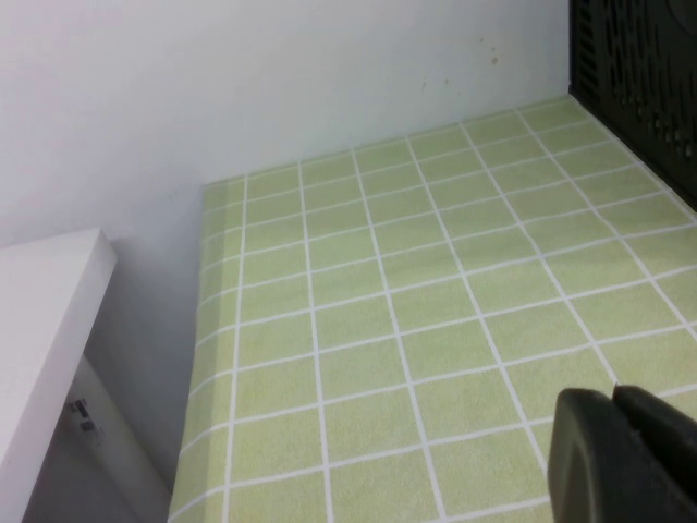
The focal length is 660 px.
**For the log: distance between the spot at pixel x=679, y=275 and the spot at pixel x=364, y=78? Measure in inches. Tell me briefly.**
Close to 12.1 in.

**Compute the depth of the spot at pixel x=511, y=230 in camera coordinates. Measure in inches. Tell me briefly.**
17.6 in from the camera.

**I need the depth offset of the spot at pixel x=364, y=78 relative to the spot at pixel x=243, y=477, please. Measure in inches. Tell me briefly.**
Close to 9.5 in.

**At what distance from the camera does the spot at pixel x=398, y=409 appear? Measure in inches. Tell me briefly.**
13.4 in or so.

